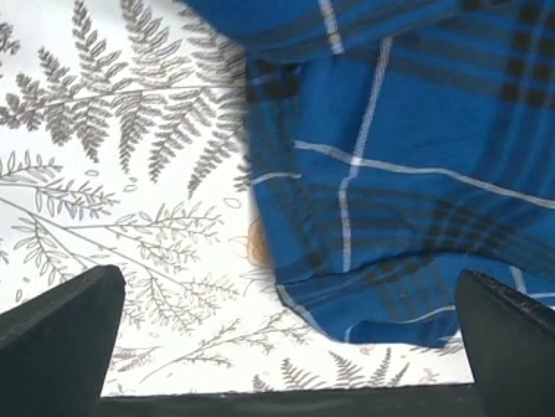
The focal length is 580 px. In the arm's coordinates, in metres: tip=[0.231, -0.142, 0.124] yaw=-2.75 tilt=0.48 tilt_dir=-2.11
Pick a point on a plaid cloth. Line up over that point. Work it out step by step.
Plaid cloth: pixel (511, 53)
Spot straight below the gripper: (188, 119)
Offset right in the image ≈ 0.107 m
Offset up in the image ≈ 0.031 m
Image right, in the arm's axes = (cos(yaw), sin(yaw)) = (cos(-2.75), sin(-2.75)) = (-0.924, -0.382)
Image up, in the arm's axes = (-sin(yaw), cos(yaw)) = (0.382, -0.924)
Move = offset right × image right + offset up × image up = 0.107 × (-0.924, -0.382) + 0.031 × (0.382, -0.924) = (-0.087, -0.070) m
Goal = tip + move = (0.231, -0.142) + (-0.087, -0.070) = (0.144, -0.212) m
Distance to move = √((-0.087)² + (-0.070)²) = 0.112 m
Already lined up (within 0.02 m)? 0.112 ≥ 0.02, so no
